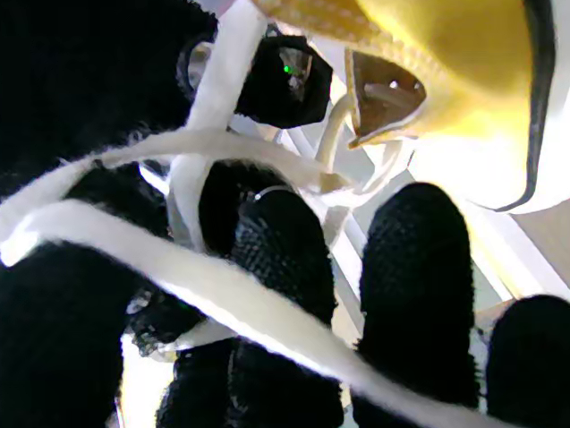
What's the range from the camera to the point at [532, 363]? Close to 7.7 centimetres.
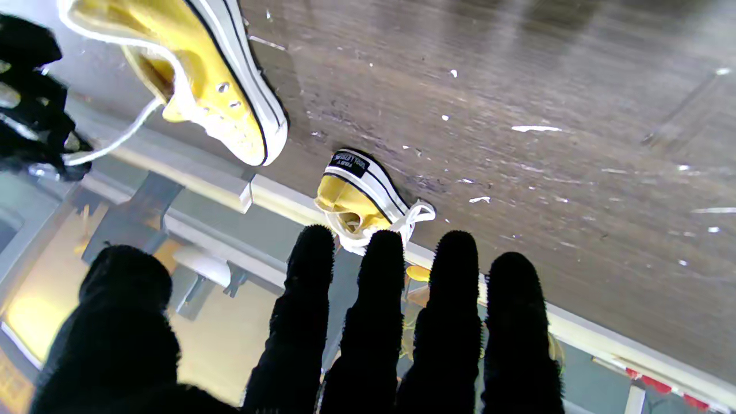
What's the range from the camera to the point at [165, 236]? Close to 67.2 centimetres.
